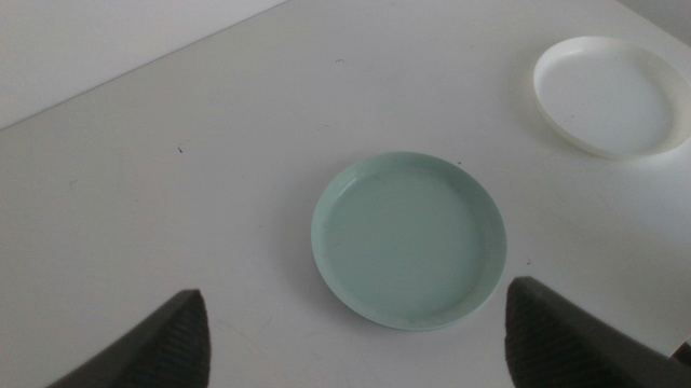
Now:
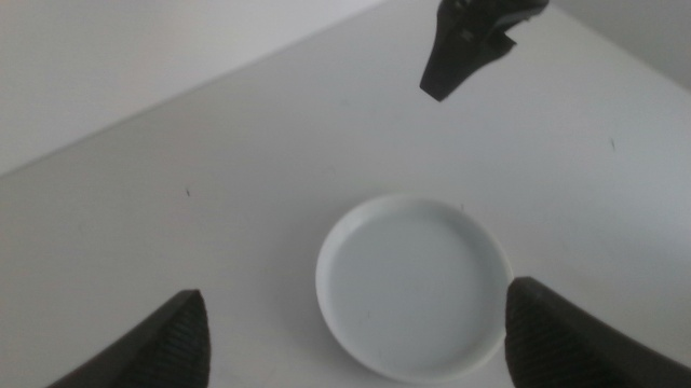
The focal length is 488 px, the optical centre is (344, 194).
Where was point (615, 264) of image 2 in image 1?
[610, 219]
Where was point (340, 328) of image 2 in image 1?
[336, 281]
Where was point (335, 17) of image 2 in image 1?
out of view
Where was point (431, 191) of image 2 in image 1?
[427, 147]
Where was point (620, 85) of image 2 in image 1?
[620, 40]
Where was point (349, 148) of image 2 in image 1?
[344, 104]
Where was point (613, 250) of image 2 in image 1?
[608, 205]
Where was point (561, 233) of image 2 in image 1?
[557, 188]
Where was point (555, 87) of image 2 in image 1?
[555, 42]
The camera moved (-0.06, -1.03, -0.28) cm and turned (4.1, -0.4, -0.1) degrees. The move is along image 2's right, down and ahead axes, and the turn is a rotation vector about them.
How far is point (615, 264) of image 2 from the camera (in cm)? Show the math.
Same point in image 1: (610, 219)
Lens distortion: small
Corrected for the turn = (610, 219) rotated by (-4.1, 0.4, 0.1) degrees = (616, 255)
Shift in y = 255 - 264 = -9 px, too small to triangulate
Depth by eye ≈ 51.4 cm
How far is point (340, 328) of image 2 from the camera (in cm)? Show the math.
Same point in image 1: (336, 281)
Lens distortion: small
Corrected for the turn = (336, 281) rotated by (-4.1, 0.4, 0.1) degrees = (339, 318)
Shift in y = 318 - 328 = -10 px
Pixels from centre = 318 - 194 = 124 px
Depth = (focal length * move down - pixels from centre * move ahead) / shift = (488 * (-1.03) - 124 * (-0.28)) / (-10) = (-502.64 - (-34.72)) / (-10) = -467.92 / (-10) = 46.8 cm
